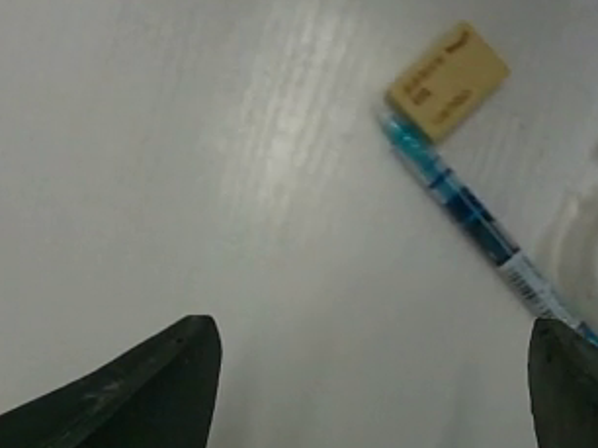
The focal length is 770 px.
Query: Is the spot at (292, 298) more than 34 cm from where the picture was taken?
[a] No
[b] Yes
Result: a
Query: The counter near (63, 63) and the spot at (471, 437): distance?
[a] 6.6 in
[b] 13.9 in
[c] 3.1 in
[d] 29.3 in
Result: a
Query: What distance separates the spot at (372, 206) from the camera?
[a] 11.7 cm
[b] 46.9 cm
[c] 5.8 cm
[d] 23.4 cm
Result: d
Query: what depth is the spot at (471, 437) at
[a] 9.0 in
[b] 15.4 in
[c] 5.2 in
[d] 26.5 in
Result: a
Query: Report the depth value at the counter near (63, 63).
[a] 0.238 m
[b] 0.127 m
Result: a
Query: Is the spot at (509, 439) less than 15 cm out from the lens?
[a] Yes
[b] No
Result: b
